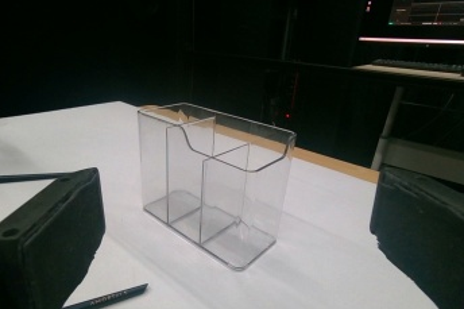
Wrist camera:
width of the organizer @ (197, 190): 131 mm.
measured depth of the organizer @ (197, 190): 230 mm.
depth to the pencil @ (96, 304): 189 mm.
